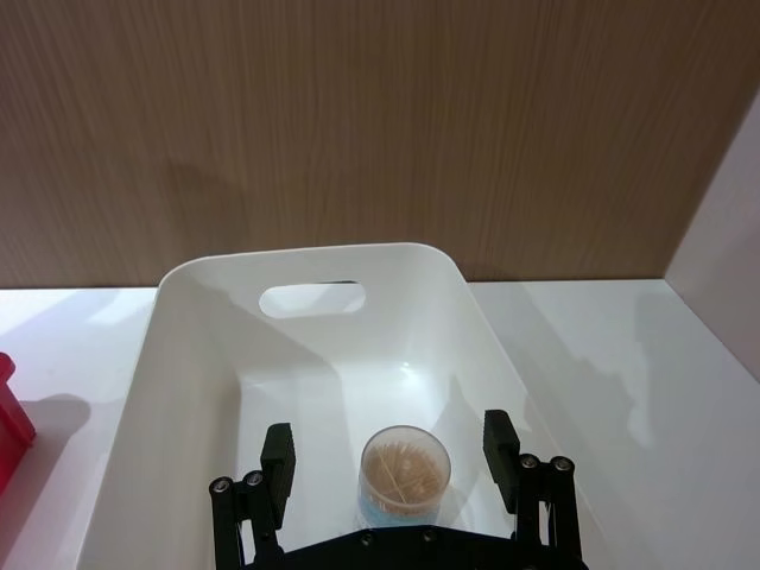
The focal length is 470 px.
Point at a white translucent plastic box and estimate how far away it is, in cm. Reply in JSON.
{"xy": [381, 343], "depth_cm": 38.5}
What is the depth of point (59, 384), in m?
0.380
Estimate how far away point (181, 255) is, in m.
0.464
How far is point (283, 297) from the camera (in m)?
0.476
